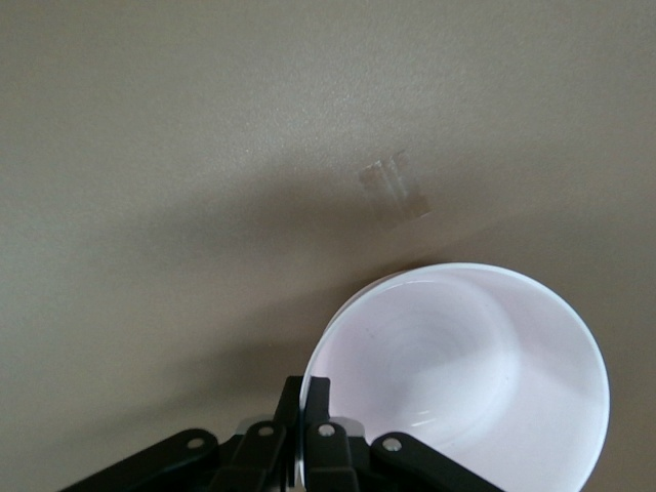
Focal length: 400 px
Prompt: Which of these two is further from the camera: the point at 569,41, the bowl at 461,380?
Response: the bowl at 461,380

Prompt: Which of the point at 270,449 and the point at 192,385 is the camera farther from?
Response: the point at 192,385

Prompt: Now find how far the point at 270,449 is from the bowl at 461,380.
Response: 11.6 cm

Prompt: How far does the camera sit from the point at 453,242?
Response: 17.3 cm

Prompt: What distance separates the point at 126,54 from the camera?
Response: 15.6 cm

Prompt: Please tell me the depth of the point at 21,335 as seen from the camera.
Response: 17.9 cm

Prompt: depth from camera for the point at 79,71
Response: 15.8 cm

